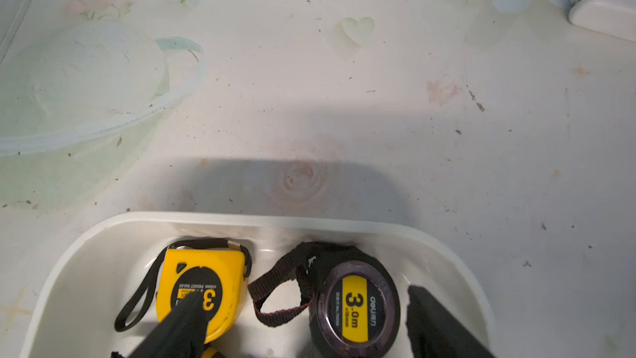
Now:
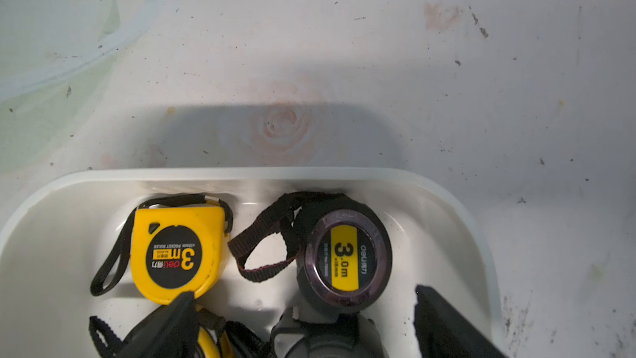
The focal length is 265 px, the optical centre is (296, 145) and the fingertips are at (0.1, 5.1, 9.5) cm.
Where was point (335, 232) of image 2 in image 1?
[346, 282]
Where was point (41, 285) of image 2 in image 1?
[77, 315]
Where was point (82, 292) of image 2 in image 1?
[106, 326]
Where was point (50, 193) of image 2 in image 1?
[103, 230]
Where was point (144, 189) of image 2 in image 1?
[175, 230]
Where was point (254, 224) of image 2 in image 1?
[274, 269]
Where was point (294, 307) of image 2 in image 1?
out of view
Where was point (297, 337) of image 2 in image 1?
out of view
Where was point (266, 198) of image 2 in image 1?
[283, 246]
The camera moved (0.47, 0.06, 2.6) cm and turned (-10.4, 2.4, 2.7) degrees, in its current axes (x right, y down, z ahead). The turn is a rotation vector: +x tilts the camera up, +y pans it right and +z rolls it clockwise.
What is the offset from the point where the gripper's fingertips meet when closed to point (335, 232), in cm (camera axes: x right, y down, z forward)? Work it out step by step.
In image 1: (346, 282)
Lens distortion: small
Without the rotation = (346, 282) rotated by (10.4, -2.4, -2.7) degrees = (336, 223)
Shift in y = 223 - 232 = -9 px, too small to triangulate
Depth by eye ≈ 15.3 cm
Right of the camera ≈ 2.2 cm
Down from the camera ≈ 4.6 cm
Offset = (right, down, depth) - fingertips = (2.2, 4.6, 15.3) - (0.1, 5.1, 9.5) = (2.1, -0.5, 5.8) cm
Between the fingers? no
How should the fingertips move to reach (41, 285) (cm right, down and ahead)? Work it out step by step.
In image 1: (77, 315)
Lens distortion: small
Without the rotation = (77, 315) rotated by (10.4, -2.4, -2.7) degrees = (87, 267)
Shift in x = 87 - 41 = 46 px
Pixels from centre = 87 - 296 = -209 px
Depth = (focal length * move right - pixels from centre * move ahead) / shift = (265 * 0.47 - (-209) * 2.6) / 46 = (124.55 - (-543.4)) / 46 = 667.95 / 46 = 14.5 cm
Right of the camera ≈ -14.0 cm
Down from the camera ≈ 7.1 cm
Offset = (right, down, depth) - fingertips = (-14.0, 7.1, 14.5) - (0.1, 5.1, 9.5) = (-14.1, 2.0, 5.0) cm
Between the fingers? no
